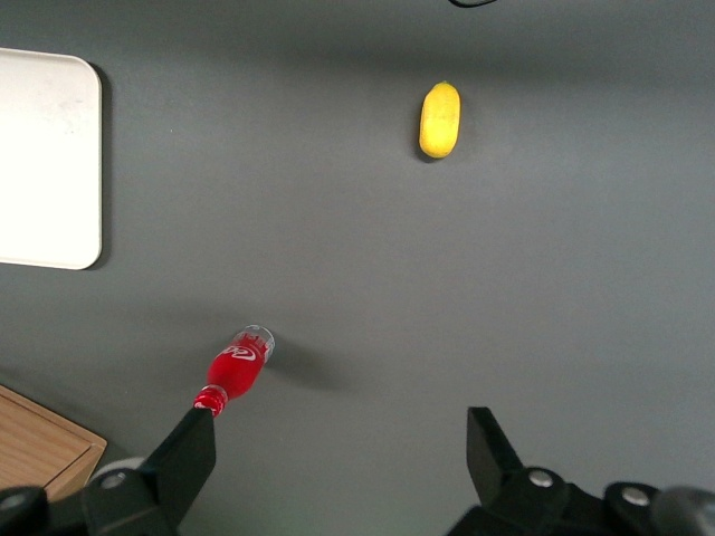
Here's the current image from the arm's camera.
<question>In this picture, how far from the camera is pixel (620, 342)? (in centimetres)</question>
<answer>61.1</answer>
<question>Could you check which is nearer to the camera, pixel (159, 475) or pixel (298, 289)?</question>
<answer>pixel (159, 475)</answer>
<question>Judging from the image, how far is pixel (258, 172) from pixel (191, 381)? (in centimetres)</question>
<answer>31.0</answer>
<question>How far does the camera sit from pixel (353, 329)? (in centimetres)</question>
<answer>60.1</answer>
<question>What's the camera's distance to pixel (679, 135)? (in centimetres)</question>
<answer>56.6</answer>
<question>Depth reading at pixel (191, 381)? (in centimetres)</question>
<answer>61.0</answer>
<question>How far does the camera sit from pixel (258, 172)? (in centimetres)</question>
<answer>56.4</answer>
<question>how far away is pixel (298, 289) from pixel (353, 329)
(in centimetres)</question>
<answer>9.4</answer>
